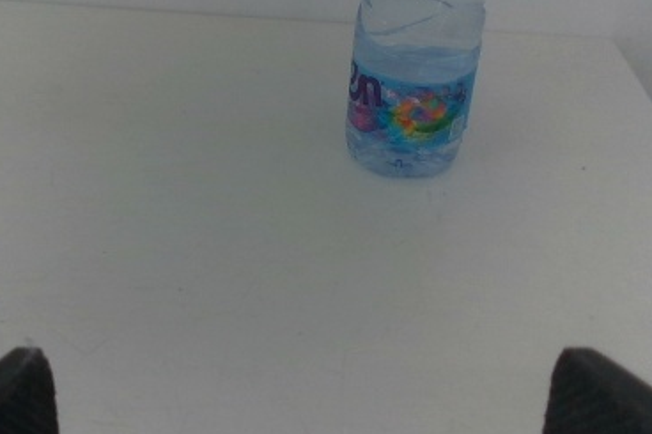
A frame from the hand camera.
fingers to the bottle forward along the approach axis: 29.4 centimetres
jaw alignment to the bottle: right 7.0 centimetres, up 0.9 centimetres
